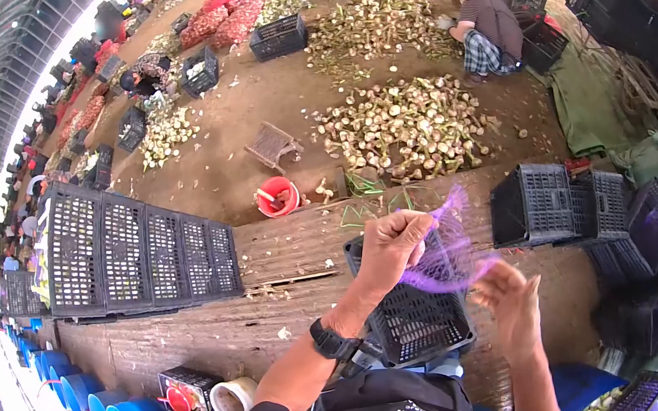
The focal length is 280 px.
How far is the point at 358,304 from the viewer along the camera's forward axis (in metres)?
0.333

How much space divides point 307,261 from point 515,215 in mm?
1044

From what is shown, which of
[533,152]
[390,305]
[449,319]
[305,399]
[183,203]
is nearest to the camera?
[305,399]

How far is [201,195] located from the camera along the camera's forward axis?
1906mm

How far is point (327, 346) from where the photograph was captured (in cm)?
32.7

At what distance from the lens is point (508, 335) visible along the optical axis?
28.2 centimetres

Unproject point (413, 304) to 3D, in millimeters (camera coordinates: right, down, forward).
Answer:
(315, 370, 947)

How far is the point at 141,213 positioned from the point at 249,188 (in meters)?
0.891

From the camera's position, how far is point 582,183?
2.631 feet

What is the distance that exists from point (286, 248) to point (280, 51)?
1.638 meters

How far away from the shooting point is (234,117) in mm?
2000

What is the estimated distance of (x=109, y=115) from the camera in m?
2.909

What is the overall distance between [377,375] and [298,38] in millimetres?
2309

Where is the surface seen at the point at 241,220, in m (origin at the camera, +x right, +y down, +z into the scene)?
(-0.597, 0.096, 1.814)

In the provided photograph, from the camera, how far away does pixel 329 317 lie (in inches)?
13.62

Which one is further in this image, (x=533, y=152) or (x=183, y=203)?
(x=183, y=203)

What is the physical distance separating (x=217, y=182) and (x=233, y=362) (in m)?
1.243

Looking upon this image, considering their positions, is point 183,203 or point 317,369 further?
point 183,203

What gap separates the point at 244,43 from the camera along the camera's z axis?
2.336 meters

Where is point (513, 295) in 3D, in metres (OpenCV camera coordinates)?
(0.260, 0.124, 0.309)

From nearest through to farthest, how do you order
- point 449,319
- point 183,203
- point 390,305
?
1. point 449,319
2. point 390,305
3. point 183,203

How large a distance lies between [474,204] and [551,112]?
1.080 m
